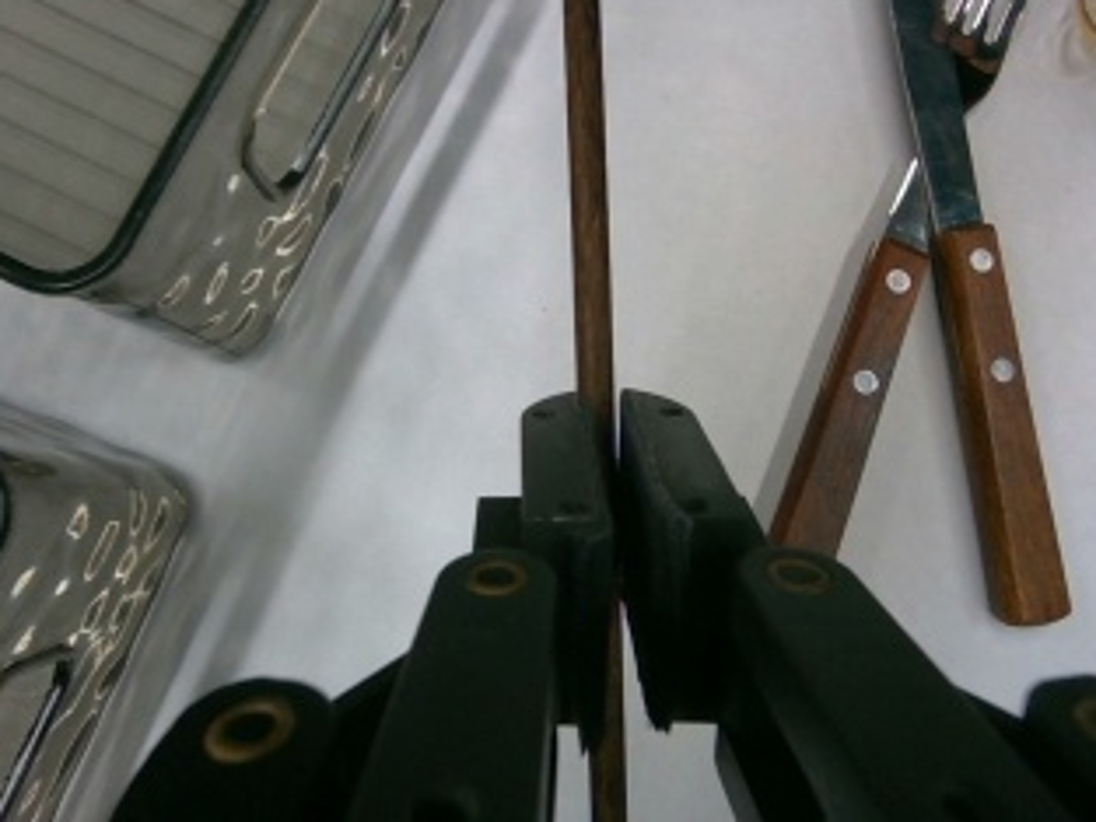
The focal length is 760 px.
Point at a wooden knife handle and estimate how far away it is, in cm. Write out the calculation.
Pixel: (1020, 564)
Edge pixels: (957, 228), (1034, 623)
Apparent size = √((1034 − 957)² + (623 − 228)²) = 402 px
Real size ≈ 9.7 cm
Distance = focal length × real size ÷ apparent size = 760 × 9.7 ÷ 402 = 18.3 cm
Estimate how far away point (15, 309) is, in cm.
18.3
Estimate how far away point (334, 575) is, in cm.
18.1
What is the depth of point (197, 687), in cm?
17.7
